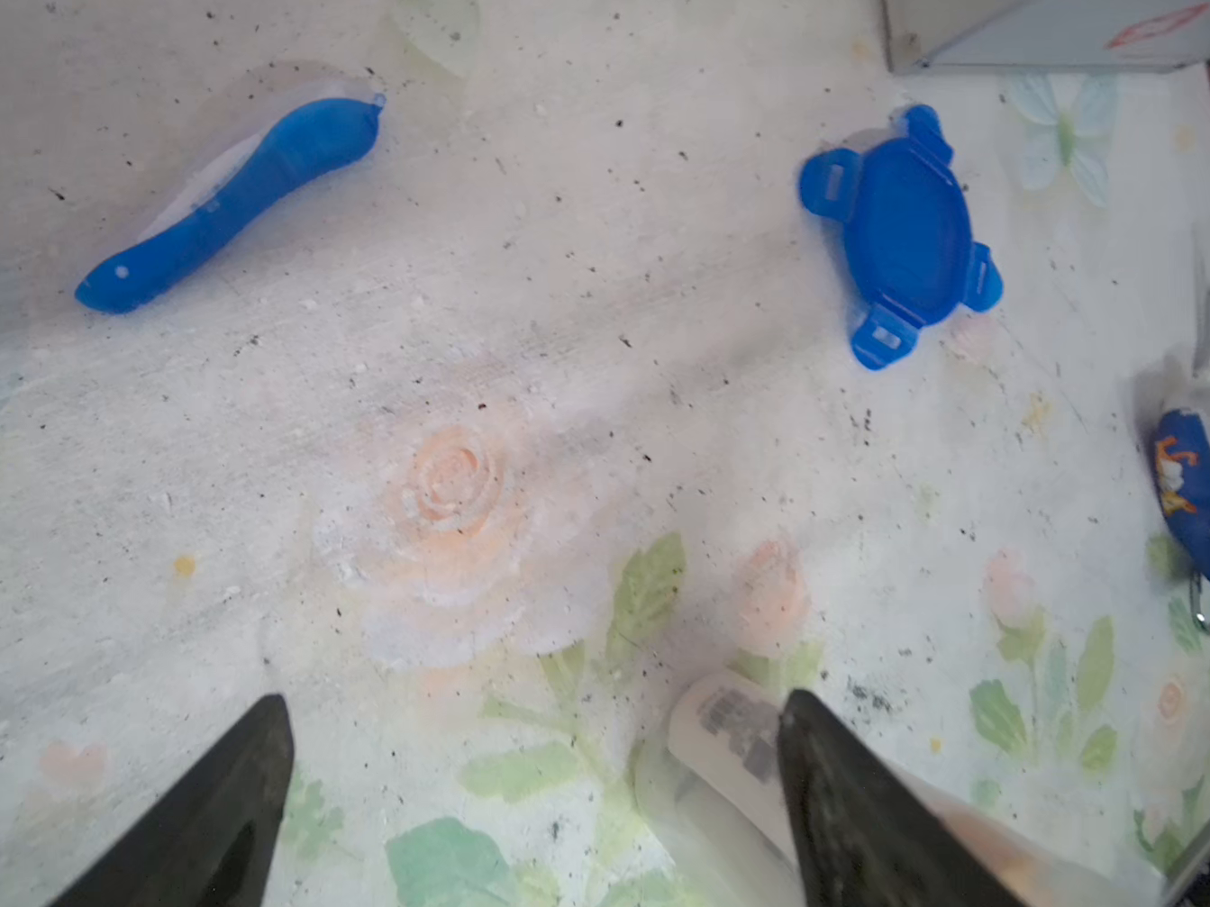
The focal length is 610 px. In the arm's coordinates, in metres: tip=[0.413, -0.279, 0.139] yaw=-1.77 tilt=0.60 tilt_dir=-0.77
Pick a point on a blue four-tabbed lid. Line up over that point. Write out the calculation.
Blue four-tabbed lid: pixel (899, 233)
Going straight down, the gripper lands at: (420, 550)
Gap right in the image ≈ 0.227 m
Gap up in the image ≈ 0.122 m
Image right, in the arm's axes = (cos(yaw), sin(yaw)) = (cos(-1.77), sin(-1.77)) = (-0.198, -0.980)
Image up, in the arm's axes = (-sin(yaw), cos(yaw)) = (0.980, -0.198)
Move = gap right · image right + gap up · image up = 0.227 · (-0.198, -0.980) + 0.122 · (0.980, -0.198) = (0.075, -0.247) m
New position = tip + move = (0.413, -0.279) + (0.075, -0.247) = (0.488, -0.526) m
Distance to move = √(0.075² + (-0.247)²) = 0.258 m
Lined up to begin with (within 0.02 m)? 0.258 ≥ 0.02, so no
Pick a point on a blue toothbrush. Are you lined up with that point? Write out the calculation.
Blue toothbrush: pixel (231, 202)
Going straight down, the gripper lands at: (420, 550)
Gap right in the image ≈ -0.059 m
Gap up in the image ≈ 0.106 m
Image right, in the arm's axes = (cos(yaw), sin(yaw)) = (cos(-1.77), sin(-1.77)) = (-0.198, -0.980)
Image up, in the arm's axes = (-sin(yaw), cos(yaw)) = (0.980, -0.198)
Move = gap right · image right + gap up · image up = -0.059 · (-0.198, -0.980) + 0.106 · (0.980, -0.198) = (0.116, 0.037) m
New position = tip + move = (0.413, -0.279) + (0.116, 0.037) = (0.529, -0.242) m
Distance to move = √(0.116² + 0.037²) = 0.122 m
Lined up (within 0.02 m)? 0.122 ≥ 0.02, so no
